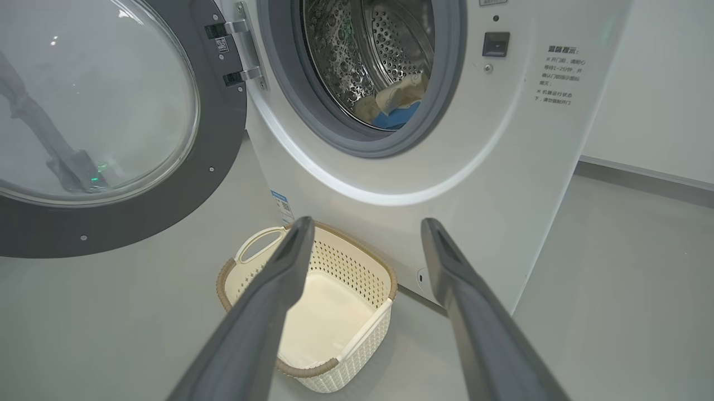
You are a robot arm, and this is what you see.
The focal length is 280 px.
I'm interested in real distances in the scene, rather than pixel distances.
Input: If I drew a straight line from the spot at (174, 128) to the spot at (261, 101), how long would it be? A rough figure will do. Don't use digits.
Output: Six inches.
Input: i need the depth for the spot at (174, 128)
A rough figure will do. Don't use digits.
Output: Seventeen inches.
Input: Give me the range from the camera to the spot at (319, 317). A rough figure will do. Don't use digits.
Output: Twenty-two inches.
Input: Where along the depth axis is the spot at (579, 52), counting from the camera? A rough figure will do. Don't use digits.
Output: Nine inches.
Input: Can you tell how far the spot at (261, 101) is from the camera? A rough figure will do. Don't use digits.
Output: Twenty inches.
Input: does the spot at (561, 162) exceed 20 inches in distance from the camera
Answer yes or no.
Output: No.
Input: If I drew a straight line from the spot at (406, 110) to the spot at (561, 162), how long would it be? A rough figure will do. Don't use digits.
Output: Thirteen inches.
